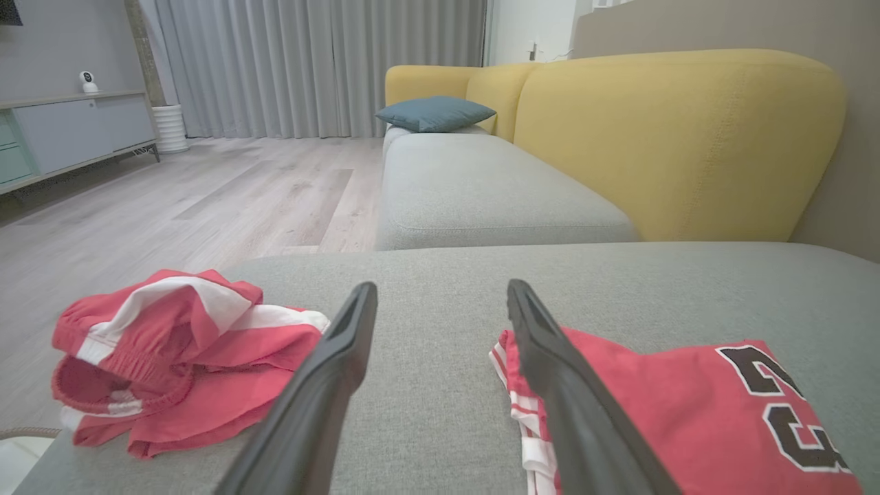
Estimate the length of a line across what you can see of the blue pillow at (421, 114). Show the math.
Actual span ≈ 64.2 cm
Edge pixels: (376, 114), (494, 114)
Apparent span = 494 - 376 = 118 px
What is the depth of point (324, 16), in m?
3.077
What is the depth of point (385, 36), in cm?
322.1
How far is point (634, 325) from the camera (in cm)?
32.9
